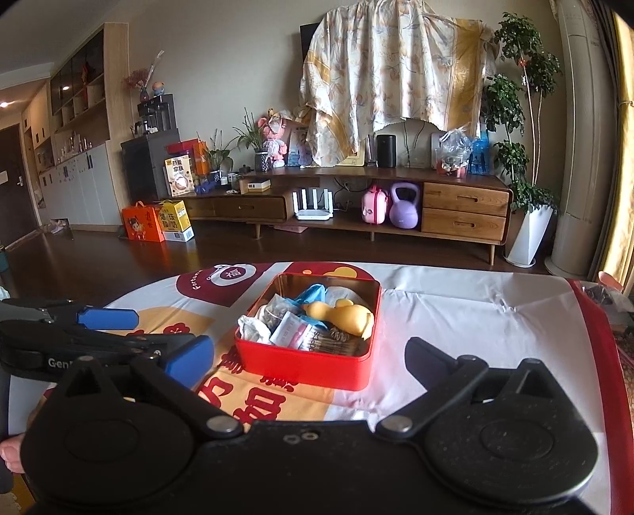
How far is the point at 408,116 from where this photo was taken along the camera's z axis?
150.8 centimetres

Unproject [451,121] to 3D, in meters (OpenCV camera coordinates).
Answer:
(0.831, -0.879, 1.446)

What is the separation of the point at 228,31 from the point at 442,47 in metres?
1.558

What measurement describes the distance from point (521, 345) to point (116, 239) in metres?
3.155

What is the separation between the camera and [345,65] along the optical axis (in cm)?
148.9

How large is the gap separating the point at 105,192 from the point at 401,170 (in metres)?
2.844

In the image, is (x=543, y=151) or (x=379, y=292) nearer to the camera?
(x=379, y=292)

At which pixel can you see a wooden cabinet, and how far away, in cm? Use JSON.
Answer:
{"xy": [464, 206], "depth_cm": 144.1}

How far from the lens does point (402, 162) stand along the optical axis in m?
1.799

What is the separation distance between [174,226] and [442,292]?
211.7cm

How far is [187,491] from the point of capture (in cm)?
3.6

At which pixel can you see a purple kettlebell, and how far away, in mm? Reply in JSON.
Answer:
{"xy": [404, 210], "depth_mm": 1606}

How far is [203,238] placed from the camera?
2217 millimetres

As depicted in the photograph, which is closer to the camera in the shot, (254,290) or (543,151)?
(254,290)

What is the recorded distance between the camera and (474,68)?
123.4 cm

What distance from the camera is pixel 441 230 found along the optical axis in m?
1.556

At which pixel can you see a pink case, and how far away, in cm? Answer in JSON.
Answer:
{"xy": [375, 206], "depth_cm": 167.8}

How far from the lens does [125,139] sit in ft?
7.631

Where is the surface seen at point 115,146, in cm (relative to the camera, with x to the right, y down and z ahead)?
(-192.4, -121.7, 226.7)

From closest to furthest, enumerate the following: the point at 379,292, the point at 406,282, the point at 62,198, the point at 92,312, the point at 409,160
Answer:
the point at 92,312
the point at 379,292
the point at 406,282
the point at 409,160
the point at 62,198
